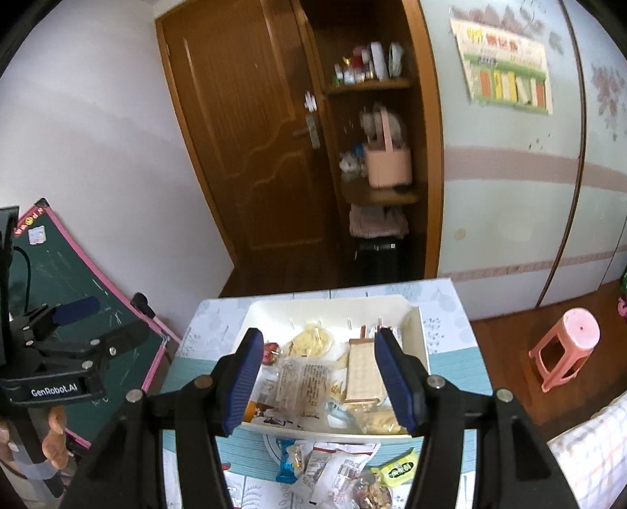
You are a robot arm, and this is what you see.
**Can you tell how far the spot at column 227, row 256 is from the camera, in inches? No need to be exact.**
70 inches from the camera.

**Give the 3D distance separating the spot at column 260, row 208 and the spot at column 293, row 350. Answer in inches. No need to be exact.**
Roughly 50 inches in a straight line.

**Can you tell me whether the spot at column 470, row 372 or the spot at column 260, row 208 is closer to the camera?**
That's the spot at column 470, row 372.

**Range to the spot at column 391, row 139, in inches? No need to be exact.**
32 inches, roughly.

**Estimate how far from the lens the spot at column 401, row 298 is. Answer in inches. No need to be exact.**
Depth: 16 inches.

